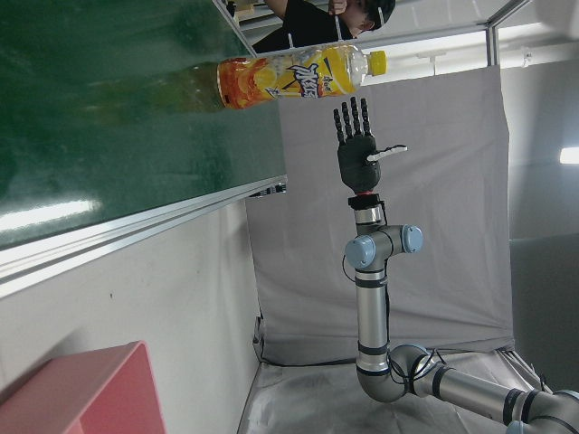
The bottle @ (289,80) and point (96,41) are 32 centimetres apart.
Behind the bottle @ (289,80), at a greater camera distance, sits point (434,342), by 100 centimetres.
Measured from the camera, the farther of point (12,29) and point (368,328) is point (368,328).
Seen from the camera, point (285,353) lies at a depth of 156 centimetres.
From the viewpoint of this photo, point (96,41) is 25 centimetres away.
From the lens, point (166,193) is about 33 centimetres away.
